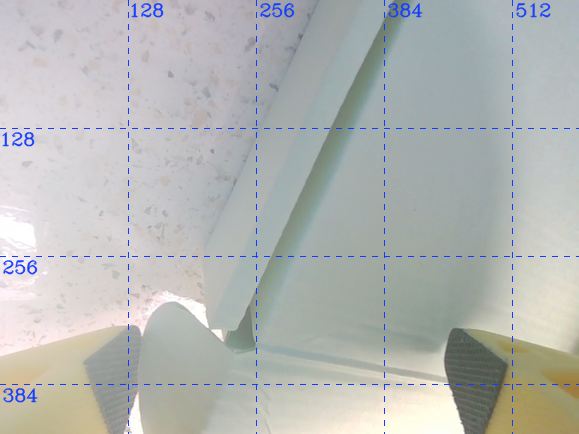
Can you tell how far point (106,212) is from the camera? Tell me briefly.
From the viewpoint of this photo, point (106,212) is 9.6cm away.
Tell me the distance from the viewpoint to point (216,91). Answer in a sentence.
As far as I can tell, point (216,91) is 9.7cm from the camera.
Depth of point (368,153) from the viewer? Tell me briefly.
Point (368,153) lies at roughly 8.1cm from the camera.
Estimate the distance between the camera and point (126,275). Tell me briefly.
Point (126,275) lies at roughly 10.3cm from the camera.
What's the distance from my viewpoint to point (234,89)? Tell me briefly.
Point (234,89) sits 9.8cm from the camera.
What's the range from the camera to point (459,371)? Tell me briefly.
The z-distance from the camera to point (459,371) is 8.7cm.
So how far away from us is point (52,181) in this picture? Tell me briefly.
The camera sees point (52,181) at a depth of 9.0cm.
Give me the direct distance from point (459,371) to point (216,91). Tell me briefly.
distance from point (459,371) to point (216,91) is roughly 9.6cm
